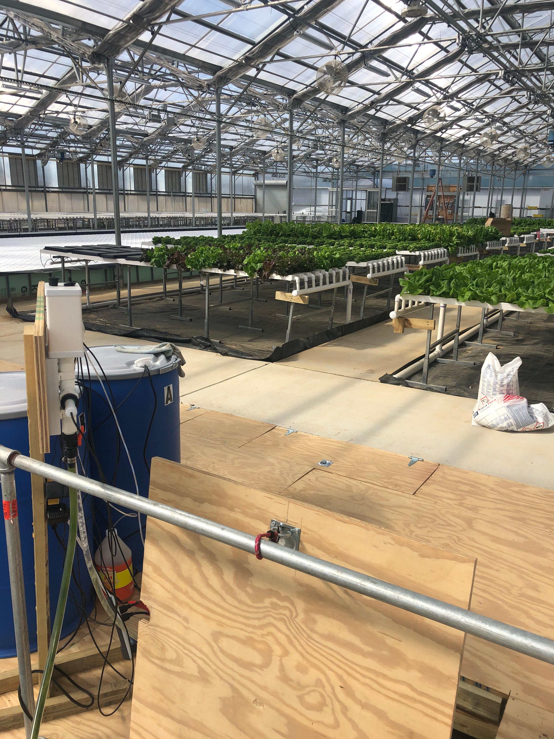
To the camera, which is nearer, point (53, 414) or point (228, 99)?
point (53, 414)

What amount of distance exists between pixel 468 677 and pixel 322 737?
86cm

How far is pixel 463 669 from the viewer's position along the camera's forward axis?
222 centimetres

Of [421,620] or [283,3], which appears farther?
[283,3]

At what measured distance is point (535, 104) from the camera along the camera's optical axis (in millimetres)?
21641

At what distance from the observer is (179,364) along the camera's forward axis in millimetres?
2963

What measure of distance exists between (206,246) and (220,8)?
582 centimetres

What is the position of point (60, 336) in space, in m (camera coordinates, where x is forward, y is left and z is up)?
(1.86, 0.71, 0.11)

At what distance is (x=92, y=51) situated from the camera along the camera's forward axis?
34.7ft

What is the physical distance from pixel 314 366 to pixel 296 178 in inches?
1350

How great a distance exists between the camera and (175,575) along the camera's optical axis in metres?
1.91

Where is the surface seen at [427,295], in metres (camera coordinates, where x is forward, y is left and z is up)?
(5.98, -1.58, 0.77)

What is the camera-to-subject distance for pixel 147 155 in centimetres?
2325

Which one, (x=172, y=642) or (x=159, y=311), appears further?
(x=159, y=311)

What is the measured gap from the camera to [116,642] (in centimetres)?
231

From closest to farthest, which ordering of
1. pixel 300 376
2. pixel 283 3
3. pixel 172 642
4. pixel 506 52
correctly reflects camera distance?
pixel 172 642 → pixel 300 376 → pixel 283 3 → pixel 506 52

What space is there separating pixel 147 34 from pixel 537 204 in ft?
102

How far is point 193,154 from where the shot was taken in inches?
1087

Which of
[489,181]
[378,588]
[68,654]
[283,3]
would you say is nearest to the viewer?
[378,588]

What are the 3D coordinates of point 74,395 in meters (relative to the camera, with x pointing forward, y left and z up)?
(1.94, 0.69, -0.09)

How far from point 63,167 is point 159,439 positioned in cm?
2674

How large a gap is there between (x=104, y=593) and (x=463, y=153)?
30.7 meters

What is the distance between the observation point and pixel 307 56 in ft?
39.7
